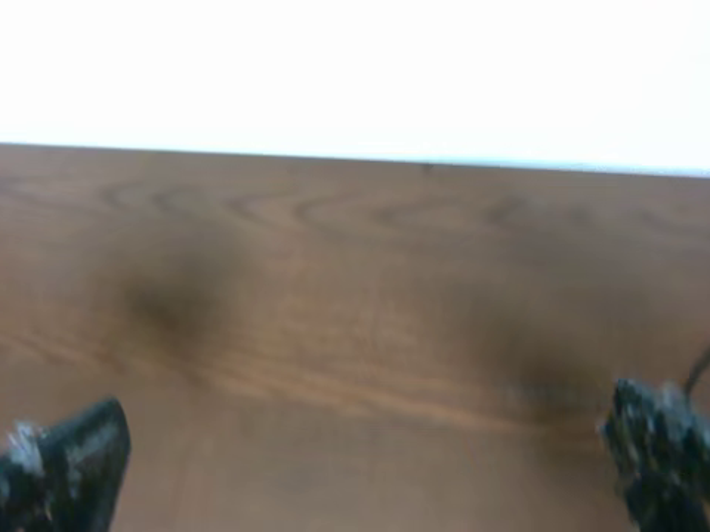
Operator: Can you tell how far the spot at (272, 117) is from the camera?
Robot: 64.1 centimetres
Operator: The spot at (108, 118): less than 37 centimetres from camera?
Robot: No
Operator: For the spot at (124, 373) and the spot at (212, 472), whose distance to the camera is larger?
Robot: The spot at (124, 373)
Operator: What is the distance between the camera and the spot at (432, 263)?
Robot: 53.7 centimetres
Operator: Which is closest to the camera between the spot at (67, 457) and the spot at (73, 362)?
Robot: The spot at (67, 457)
